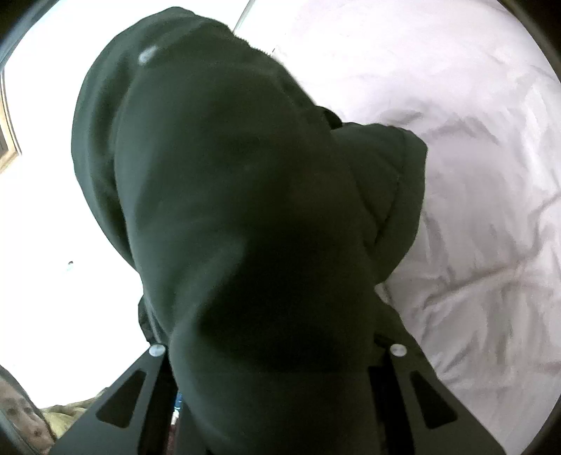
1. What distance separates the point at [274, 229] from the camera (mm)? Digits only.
60
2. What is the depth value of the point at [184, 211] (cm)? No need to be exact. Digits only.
6
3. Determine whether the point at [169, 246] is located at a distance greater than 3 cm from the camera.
Yep.
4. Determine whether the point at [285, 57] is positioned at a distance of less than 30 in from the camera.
Yep.
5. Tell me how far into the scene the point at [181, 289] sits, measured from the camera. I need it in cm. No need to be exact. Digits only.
7
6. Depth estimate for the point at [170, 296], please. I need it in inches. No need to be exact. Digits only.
3
